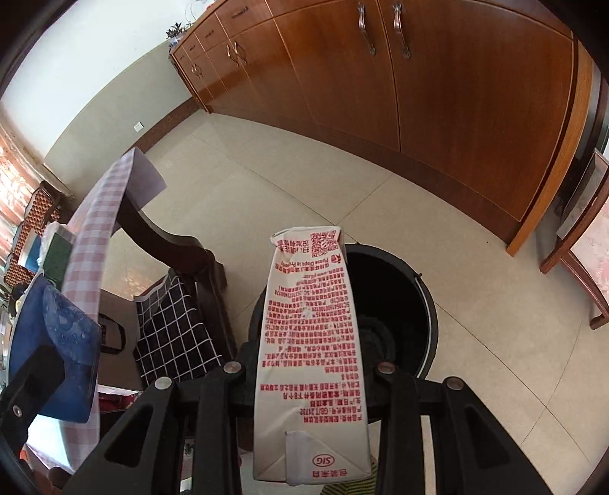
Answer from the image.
(1) what depth is point (470,353) at
I need it in centimetres. Digits only.
Solution: 39.4
(2) Estimate how far from the lens point (370,238) is. I need it in centimetres. Digits only.
Solution: 60.5
(3) What's the camera depth reading for point (124,229) (centimetres)? Digits only.
Solution: 38.8
